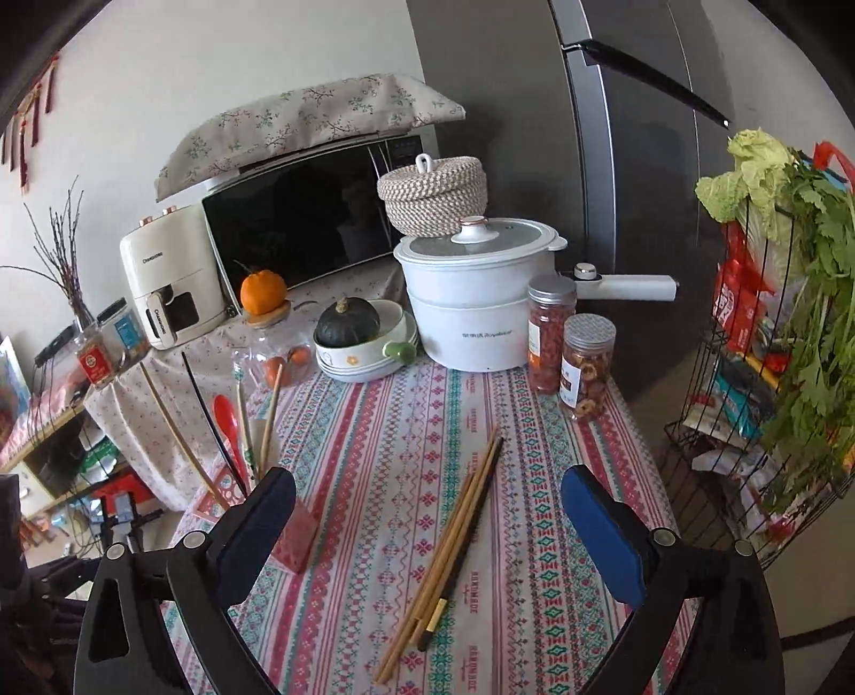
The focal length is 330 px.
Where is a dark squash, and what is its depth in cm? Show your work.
Location: (348, 322)
Edges: (317, 322), (380, 322)
Apparent size = 380 − 317 = 63 px
Actual size ≈ 9.8 cm
Depth = focal length × actual size ÷ apparent size = 330 × 9.8 ÷ 63 = 51.3 cm
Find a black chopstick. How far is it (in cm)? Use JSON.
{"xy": [447, 594], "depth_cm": 23.9}
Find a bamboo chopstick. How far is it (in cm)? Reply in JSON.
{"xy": [191, 457], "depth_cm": 23.8}
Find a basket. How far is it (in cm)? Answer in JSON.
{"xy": [426, 196], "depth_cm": 39.8}
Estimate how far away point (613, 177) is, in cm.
39.7
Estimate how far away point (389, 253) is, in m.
0.649
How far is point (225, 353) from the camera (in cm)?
62.9
